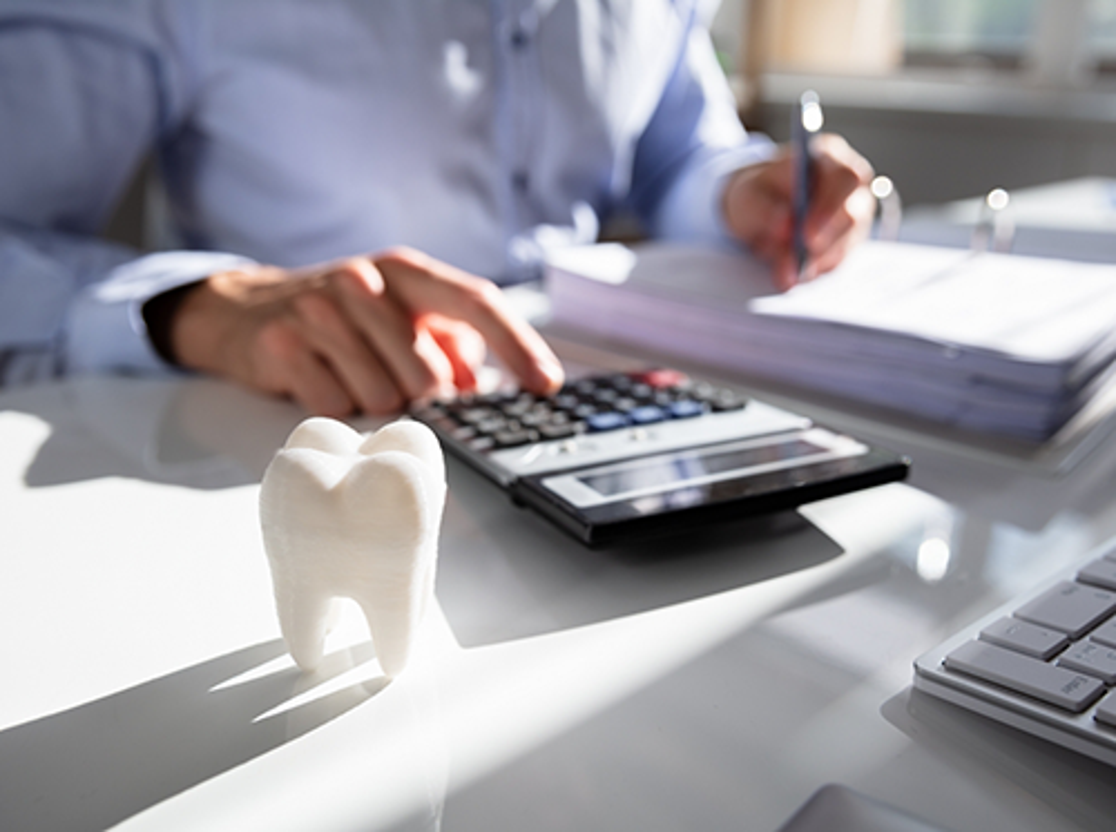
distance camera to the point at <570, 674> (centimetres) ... 47.2
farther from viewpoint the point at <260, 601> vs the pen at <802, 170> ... pen at <802, 170>
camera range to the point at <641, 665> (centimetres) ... 47.7
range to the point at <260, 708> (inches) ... 17.9
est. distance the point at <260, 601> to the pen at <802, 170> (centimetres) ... 45.8
